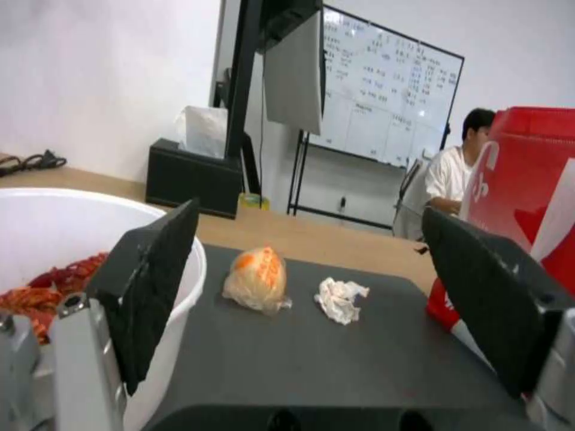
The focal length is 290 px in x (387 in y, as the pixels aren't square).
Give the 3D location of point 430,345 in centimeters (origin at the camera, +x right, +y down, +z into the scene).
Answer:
(21.7, 14.5, 43.6)

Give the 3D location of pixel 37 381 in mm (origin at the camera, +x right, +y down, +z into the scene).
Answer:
(-61, 30, 70)

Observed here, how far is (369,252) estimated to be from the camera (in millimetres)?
729

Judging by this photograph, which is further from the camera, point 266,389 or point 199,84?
point 199,84

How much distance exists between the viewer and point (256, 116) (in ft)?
9.48

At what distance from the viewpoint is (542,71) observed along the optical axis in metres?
3.23

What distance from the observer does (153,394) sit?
224 mm

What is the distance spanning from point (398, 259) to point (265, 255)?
18.07 inches

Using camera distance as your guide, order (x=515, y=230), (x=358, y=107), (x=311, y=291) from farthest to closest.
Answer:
(x=358, y=107)
(x=311, y=291)
(x=515, y=230)

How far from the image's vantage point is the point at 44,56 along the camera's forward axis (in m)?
0.64

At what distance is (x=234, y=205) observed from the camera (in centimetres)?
66.0

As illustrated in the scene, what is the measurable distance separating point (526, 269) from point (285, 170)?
307.6cm

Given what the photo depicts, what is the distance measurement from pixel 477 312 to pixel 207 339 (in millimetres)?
293

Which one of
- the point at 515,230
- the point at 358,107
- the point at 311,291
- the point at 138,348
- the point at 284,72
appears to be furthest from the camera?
the point at 358,107

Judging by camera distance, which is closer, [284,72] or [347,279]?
[347,279]

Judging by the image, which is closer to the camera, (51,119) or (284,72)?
(51,119)

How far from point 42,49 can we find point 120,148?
21.1 centimetres

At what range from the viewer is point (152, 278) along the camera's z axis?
0.289ft

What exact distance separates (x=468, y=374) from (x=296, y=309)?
24.6 centimetres

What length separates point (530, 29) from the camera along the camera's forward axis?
10.167 feet

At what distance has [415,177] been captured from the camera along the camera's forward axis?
232.5 cm

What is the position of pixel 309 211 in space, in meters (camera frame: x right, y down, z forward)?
(0.254, -0.049, 3.300)

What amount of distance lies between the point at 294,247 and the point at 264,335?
27.8 centimetres
